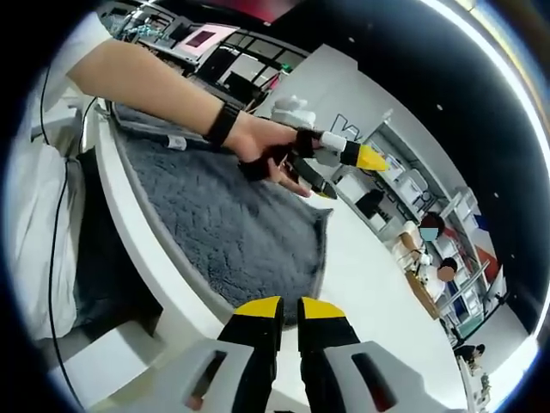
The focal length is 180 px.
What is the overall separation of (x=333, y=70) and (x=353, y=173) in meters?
1.821

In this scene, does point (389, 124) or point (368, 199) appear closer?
point (389, 124)

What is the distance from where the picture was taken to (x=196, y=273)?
111 millimetres

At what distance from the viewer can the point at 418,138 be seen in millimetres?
2191

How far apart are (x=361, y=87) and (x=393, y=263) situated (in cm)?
282.7

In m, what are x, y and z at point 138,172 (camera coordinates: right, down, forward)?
(-0.140, -0.040, 0.127)

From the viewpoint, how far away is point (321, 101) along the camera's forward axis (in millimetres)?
2481

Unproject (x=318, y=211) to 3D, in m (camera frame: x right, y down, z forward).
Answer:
(0.078, -0.008, 0.433)

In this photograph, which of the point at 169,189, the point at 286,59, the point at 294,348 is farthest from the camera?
the point at 286,59

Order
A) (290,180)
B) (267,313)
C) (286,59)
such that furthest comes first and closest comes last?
(286,59) → (290,180) → (267,313)

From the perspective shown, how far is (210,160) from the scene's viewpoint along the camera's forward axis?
250 mm

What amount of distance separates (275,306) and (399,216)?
3104mm

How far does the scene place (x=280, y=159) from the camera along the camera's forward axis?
0.255 meters

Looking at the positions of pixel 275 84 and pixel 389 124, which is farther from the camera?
pixel 275 84

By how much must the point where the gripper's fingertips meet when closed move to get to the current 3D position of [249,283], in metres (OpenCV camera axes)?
(-0.041, 0.000, 0.010)

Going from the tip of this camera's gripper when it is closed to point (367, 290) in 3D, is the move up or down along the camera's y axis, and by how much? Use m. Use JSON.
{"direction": "down", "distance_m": 0.091}

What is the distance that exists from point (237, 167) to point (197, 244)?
0.669 ft

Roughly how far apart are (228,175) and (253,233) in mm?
110

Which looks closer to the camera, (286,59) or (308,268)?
(308,268)

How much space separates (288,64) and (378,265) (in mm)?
4170

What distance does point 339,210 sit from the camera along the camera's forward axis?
0.751 metres

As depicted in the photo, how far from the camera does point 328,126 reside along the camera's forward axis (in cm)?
261.1

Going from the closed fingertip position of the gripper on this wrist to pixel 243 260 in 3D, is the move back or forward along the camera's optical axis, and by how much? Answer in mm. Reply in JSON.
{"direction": "forward", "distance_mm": 26}

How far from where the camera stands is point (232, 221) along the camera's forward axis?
18.3 centimetres

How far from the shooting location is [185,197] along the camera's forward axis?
0.156 metres

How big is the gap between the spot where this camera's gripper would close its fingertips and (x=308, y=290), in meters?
0.061

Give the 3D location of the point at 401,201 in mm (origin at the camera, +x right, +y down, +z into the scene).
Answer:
(1591, -177, 2127)
